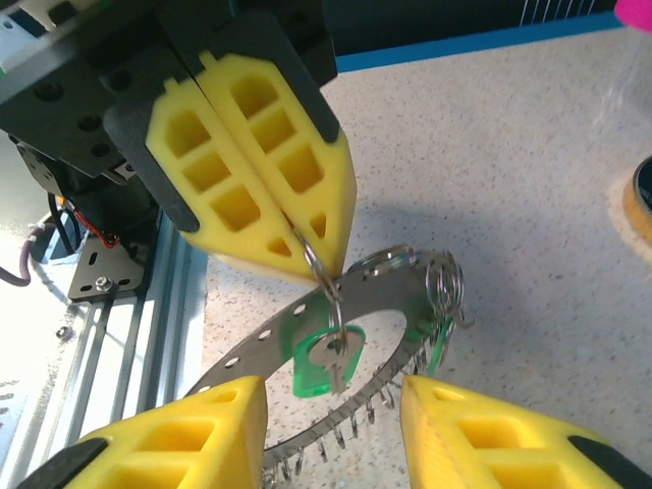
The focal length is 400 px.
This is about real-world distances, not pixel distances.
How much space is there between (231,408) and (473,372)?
9.76 inches

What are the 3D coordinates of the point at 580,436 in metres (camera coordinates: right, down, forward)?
(0.041, 0.030, 0.064)

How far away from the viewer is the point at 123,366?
313mm

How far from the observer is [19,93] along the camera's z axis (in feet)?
0.326

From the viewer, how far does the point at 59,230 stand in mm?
392

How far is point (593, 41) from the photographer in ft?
1.849

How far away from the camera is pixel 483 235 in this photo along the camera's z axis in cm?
36.0

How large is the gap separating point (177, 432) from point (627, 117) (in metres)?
0.555

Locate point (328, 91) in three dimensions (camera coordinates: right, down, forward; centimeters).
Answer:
(0.1, -21.6, 54.7)

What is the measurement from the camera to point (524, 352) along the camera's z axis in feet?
0.943

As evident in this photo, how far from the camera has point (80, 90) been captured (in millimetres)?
107

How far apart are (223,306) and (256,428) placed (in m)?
0.266

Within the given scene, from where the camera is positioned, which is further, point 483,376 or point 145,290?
point 145,290

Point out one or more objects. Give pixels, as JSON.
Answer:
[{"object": "small split ring", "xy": [326, 285]}, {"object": "keyring", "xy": [330, 357]}, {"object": "green key", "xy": [306, 369]}]

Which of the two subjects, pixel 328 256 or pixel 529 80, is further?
pixel 529 80

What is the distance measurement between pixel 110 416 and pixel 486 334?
284 millimetres

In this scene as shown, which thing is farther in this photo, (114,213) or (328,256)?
(114,213)

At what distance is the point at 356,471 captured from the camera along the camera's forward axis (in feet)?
0.821
